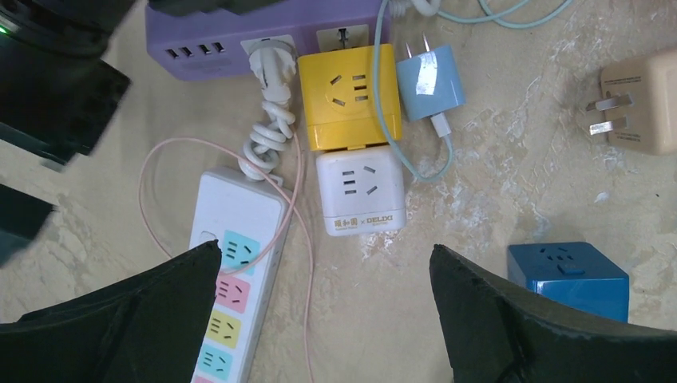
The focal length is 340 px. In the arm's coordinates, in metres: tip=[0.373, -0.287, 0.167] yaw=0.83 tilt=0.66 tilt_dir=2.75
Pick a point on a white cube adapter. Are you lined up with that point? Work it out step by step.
White cube adapter: pixel (359, 192)
Going straight down, the gripper lands at: (363, 204)
Gap right in the image ≈ -0.003 m
Gap up in the image ≈ 0.007 m
Image right, in the arm's axes = (cos(yaw), sin(yaw)) = (cos(0.83), sin(0.83)) = (0.675, 0.738)
Image up, in the arm's axes = (-sin(yaw), cos(yaw)) = (-0.738, 0.675)
Move = gap right * image right + gap up * image up = -0.003 * (0.675, 0.738) + 0.007 * (-0.738, 0.675) = (-0.007, 0.003) m
Target = tip + move = (0.373, -0.287) + (-0.007, 0.003) = (0.366, -0.284) m
Distance to move = sqrt((-0.007)^2 + 0.003^2) = 0.008 m
Lined up (within 0.02 m)? 0.008 < 0.02, so yes
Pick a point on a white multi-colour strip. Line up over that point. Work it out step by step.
White multi-colour strip: pixel (240, 296)
Going straight down, the gripper lands at: (363, 204)
Gap right in the image ≈ -0.116 m
Gap up in the image ≈ -0.102 m
Image right, in the arm's axes = (cos(yaw), sin(yaw)) = (cos(0.83), sin(0.83)) = (0.675, 0.738)
Image up, in the arm's axes = (-sin(yaw), cos(yaw)) = (-0.738, 0.675)
Move = gap right * image right + gap up * image up = -0.116 * (0.675, 0.738) + (-0.102) * (-0.738, 0.675) = (-0.003, -0.154) m
Target = tip + move = (0.373, -0.287) + (-0.003, -0.154) = (0.370, -0.441) m
Distance to move = sqrt((-0.003)^2 + (-0.154)^2) = 0.154 m
Lined up to begin with (within 0.02 m)? 0.154 >= 0.02, so no
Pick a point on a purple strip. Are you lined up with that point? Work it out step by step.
Purple strip: pixel (207, 44)
Going straight down, the gripper lands at: (363, 204)
Gap right in the image ≈ -0.100 m
Gap up in the image ≈ 0.101 m
Image right, in the arm's axes = (cos(yaw), sin(yaw)) = (cos(0.83), sin(0.83)) = (0.675, 0.738)
Image up, in the arm's axes = (-sin(yaw), cos(yaw)) = (-0.738, 0.675)
Move = gap right * image right + gap up * image up = -0.100 * (0.675, 0.738) + 0.101 * (-0.738, 0.675) = (-0.142, -0.006) m
Target = tip + move = (0.373, -0.287) + (-0.142, -0.006) = (0.231, -0.293) m
Distance to move = sqrt((-0.142)^2 + (-0.006)^2) = 0.142 m
Lined up (within 0.02 m)? 0.142 >= 0.02, so no
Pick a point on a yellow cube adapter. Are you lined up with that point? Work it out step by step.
Yellow cube adapter: pixel (347, 96)
Going straight down, the gripper lands at: (363, 204)
Gap right in the image ≈ -0.010 m
Gap up in the image ≈ 0.069 m
Image right, in the arm's axes = (cos(yaw), sin(yaw)) = (cos(0.83), sin(0.83)) = (0.675, 0.738)
Image up, in the arm's axes = (-sin(yaw), cos(yaw)) = (-0.738, 0.675)
Move = gap right * image right + gap up * image up = -0.010 * (0.675, 0.738) + 0.069 * (-0.738, 0.675) = (-0.058, 0.039) m
Target = tip + move = (0.373, -0.287) + (-0.058, 0.039) = (0.315, -0.248) m
Distance to move = sqrt((-0.058)^2 + 0.039^2) = 0.070 m
Lined up (within 0.02 m)? 0.070 >= 0.02, so no
